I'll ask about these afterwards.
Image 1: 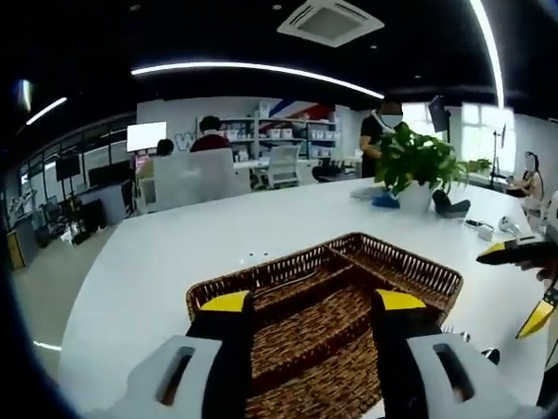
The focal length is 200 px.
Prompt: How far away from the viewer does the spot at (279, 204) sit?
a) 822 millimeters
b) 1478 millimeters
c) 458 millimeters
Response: a)

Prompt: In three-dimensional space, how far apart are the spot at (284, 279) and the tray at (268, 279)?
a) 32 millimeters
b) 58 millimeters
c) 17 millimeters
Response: a)

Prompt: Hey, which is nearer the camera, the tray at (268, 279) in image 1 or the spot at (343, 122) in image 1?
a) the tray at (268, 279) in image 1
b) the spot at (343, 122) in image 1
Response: a)

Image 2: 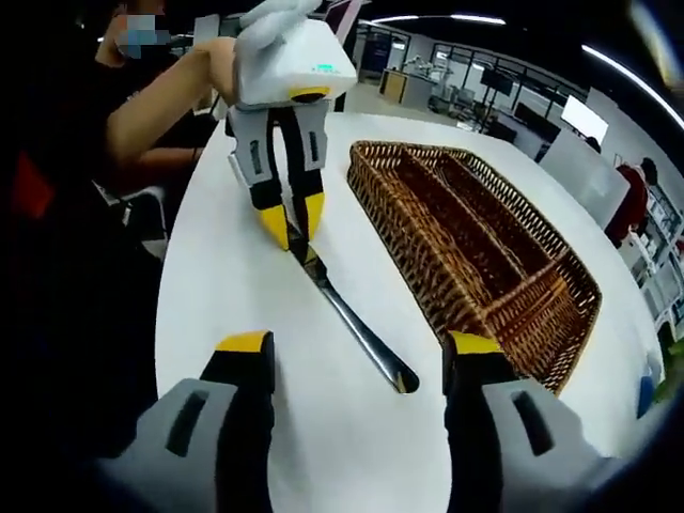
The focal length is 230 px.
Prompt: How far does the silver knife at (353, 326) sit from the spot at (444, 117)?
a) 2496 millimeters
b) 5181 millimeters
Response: b)

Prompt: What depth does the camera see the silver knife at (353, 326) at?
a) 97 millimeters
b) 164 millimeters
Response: b)

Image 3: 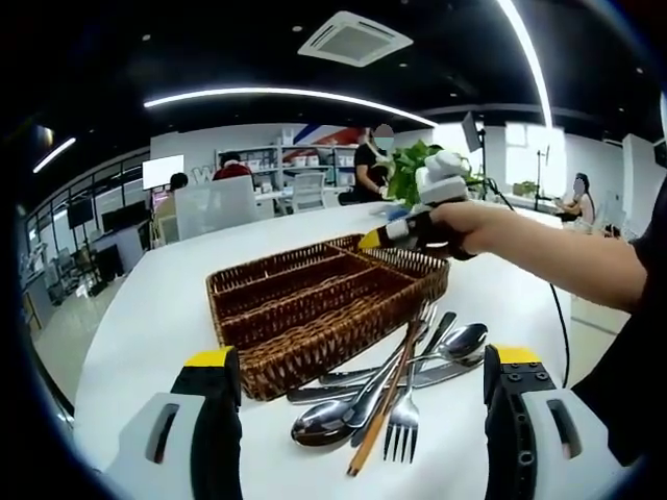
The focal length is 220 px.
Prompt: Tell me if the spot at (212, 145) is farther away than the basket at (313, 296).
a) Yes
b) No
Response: a)

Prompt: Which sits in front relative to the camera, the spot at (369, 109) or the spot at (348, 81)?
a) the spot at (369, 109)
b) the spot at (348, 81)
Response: b)

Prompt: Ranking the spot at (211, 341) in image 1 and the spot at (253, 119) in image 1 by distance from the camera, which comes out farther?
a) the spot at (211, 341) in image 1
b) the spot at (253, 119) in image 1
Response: b)

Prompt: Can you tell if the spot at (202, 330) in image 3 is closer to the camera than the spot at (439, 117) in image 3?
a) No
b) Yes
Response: b)

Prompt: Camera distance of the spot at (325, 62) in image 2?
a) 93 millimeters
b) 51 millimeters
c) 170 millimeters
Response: a)

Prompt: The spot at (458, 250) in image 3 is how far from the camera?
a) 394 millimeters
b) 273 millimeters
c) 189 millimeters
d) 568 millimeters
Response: b)

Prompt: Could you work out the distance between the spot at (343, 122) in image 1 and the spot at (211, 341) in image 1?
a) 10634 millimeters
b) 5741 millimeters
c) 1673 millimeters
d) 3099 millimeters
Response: b)

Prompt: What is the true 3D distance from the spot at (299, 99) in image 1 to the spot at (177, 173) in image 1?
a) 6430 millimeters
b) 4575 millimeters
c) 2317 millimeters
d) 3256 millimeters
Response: b)

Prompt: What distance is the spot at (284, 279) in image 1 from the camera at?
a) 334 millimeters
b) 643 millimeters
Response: a)

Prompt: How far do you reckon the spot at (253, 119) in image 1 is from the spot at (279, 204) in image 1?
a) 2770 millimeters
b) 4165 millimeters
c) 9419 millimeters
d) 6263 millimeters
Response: b)

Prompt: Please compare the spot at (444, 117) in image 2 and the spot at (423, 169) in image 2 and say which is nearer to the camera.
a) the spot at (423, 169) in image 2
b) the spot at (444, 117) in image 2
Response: a)

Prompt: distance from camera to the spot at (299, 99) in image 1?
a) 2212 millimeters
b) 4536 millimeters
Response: b)

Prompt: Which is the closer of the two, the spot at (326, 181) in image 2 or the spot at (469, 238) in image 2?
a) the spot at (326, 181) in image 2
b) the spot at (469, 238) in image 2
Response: b)

